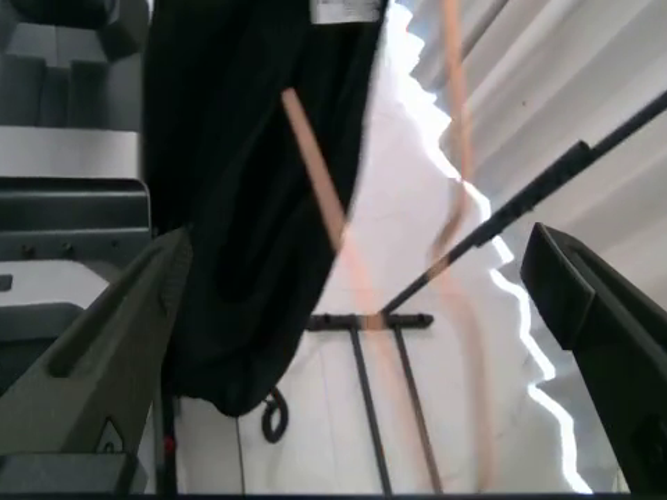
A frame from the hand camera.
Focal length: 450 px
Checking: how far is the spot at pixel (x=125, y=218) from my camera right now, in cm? 35.7
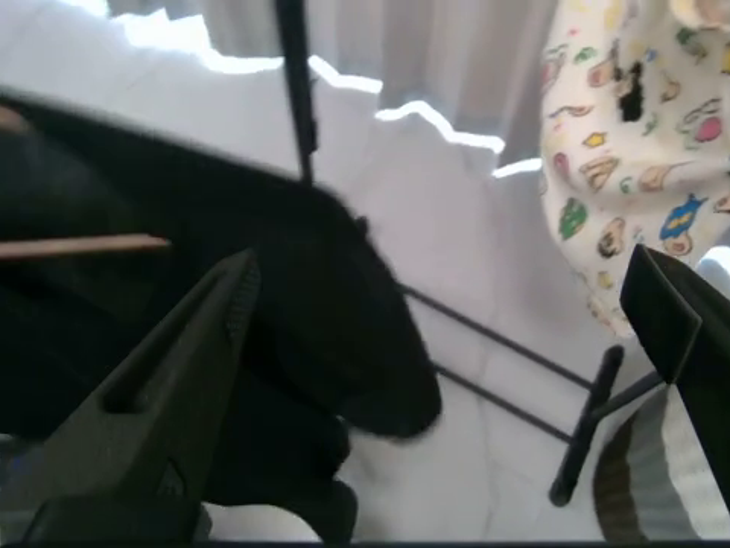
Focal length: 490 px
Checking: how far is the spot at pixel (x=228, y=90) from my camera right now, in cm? 153.4
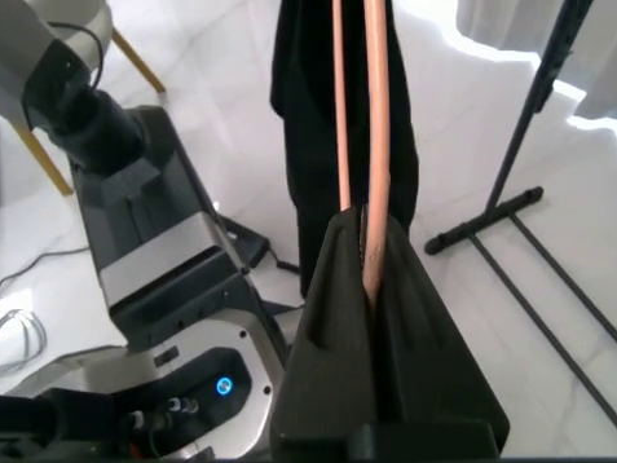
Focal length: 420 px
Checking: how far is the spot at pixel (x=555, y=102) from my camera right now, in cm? 136.7
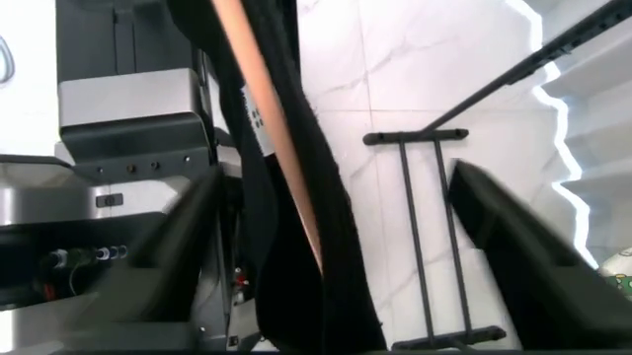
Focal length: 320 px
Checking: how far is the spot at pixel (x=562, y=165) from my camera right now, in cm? 121.9
